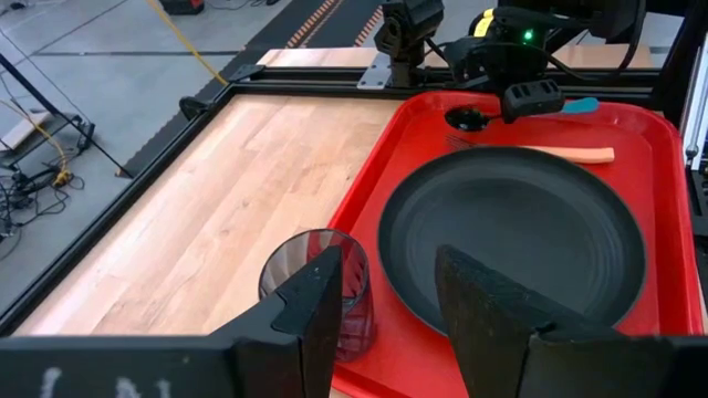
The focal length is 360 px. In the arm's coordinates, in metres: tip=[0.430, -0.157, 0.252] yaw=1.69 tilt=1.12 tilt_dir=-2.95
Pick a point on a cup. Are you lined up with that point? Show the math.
Cup: at (356, 317)
Spot straight below the gripper: below the image
Gap right in the image ≈ -0.038 m
Gap up in the image ≈ 0.067 m
Image right, in the arm's axes = (cos(yaw), sin(yaw)) = (cos(1.69), sin(1.69)) = (-0.119, 0.993)
Image up, in the arm's axes = (-sin(yaw), cos(yaw)) = (-0.993, -0.119)
Move = gap right × image right + gap up × image up = -0.038 × (-0.119, 0.993) + 0.067 × (-0.993, -0.119) = (-0.062, -0.046) m
Goal = tip + move = (0.430, -0.157) + (-0.062, -0.046) = (0.368, -0.203) m
Length of the move = √((-0.062)² + (-0.046)²) = 0.077 m
Lined up (within 0.02 m)? 0.077 ≥ 0.02, so no
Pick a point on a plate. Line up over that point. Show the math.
Plate: at (520, 231)
Spot straight below the gripper: below the image
Gap right in the image ≈ 0.131 m
Gap up in the image ≈ 0.182 m
Image right, in the arm's axes = (cos(yaw), sin(yaw)) = (cos(1.69), sin(1.69)) = (-0.119, 0.993)
Image up, in the arm's axes = (-sin(yaw), cos(yaw)) = (-0.993, -0.119)
Move = gap right × image right + gap up × image up = 0.131 × (-0.119, 0.993) + 0.182 × (-0.993, -0.119) = (-0.196, 0.108) m
Goal = tip + move = (0.430, -0.157) + (-0.196, 0.108) = (0.234, -0.049) m
Length of the move = √((-0.196)² + 0.108²) = 0.224 m
Lined up to begin with (within 0.02 m)? 0.224 ≥ 0.02, so no
